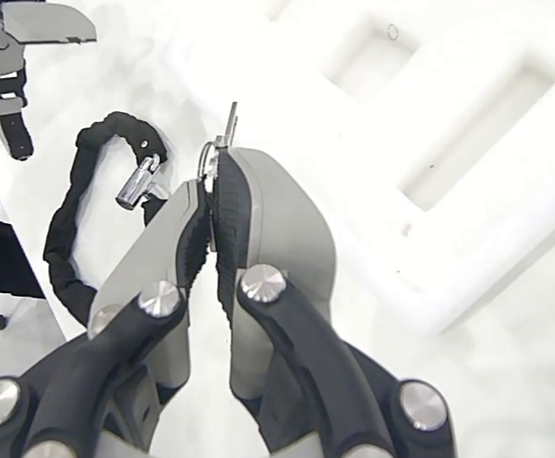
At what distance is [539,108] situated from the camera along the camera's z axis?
0.229m

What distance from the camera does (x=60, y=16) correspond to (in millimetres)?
291

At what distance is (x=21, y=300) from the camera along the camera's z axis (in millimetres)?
1347

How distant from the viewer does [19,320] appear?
4.353ft

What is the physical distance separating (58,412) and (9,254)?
846 millimetres

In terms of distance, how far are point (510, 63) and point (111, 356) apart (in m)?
0.254

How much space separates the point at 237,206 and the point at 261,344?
0.113 ft

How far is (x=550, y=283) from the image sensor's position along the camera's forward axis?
245 millimetres

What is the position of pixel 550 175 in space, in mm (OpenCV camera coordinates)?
(132, -26, 219)

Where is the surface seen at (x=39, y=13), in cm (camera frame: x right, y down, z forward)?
(-17.5, -15.5, 27.9)

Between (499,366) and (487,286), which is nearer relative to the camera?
(487,286)

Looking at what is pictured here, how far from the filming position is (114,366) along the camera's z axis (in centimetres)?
7.6

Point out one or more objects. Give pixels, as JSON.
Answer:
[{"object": "small silver key", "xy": [229, 125]}]

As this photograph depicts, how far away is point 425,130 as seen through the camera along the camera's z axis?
10.12 inches

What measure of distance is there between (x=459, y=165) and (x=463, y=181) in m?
0.012

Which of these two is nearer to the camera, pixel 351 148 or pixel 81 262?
pixel 351 148

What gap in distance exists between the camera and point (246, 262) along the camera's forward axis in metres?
0.098

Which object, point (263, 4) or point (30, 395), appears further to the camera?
point (263, 4)
